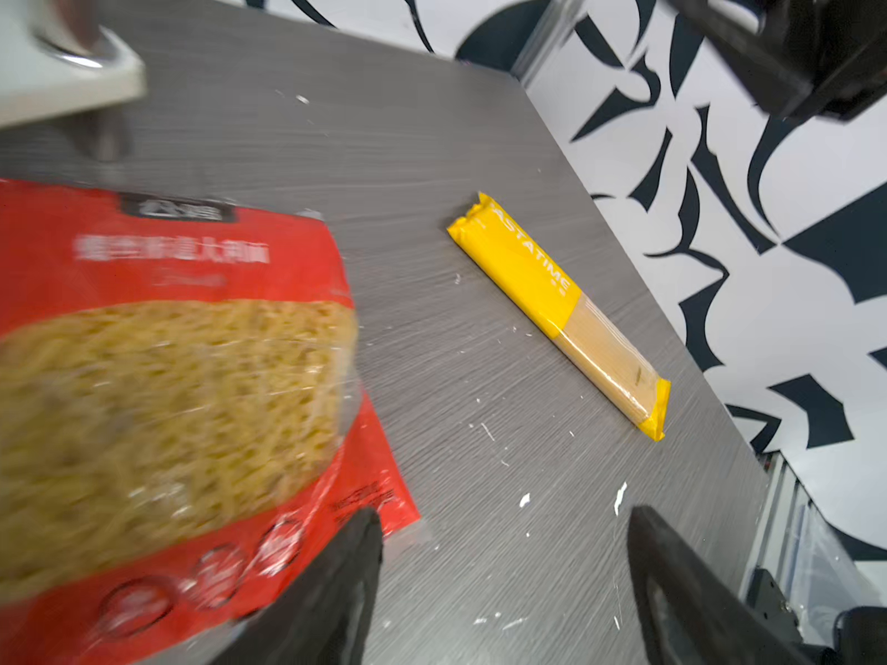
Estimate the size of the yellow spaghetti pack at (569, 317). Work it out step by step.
True size ≈ 30.1 cm
Opposite edges: (467, 212), (665, 415)
Size in the image = √((665 - 467)² + (415 - 212)²) = 284 px
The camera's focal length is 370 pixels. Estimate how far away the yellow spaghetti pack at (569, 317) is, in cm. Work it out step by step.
Depth = focal length × true size / size in the image = 370 × 30.1 / 284 = 39.2 cm
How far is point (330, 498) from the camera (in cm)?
19.8
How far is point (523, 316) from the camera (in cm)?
38.7
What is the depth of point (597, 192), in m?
0.68
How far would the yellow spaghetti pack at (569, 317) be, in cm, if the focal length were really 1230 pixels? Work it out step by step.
Depth = focal length × true size / size in the image = 1230 × 30.1 / 284 = 130.4 cm
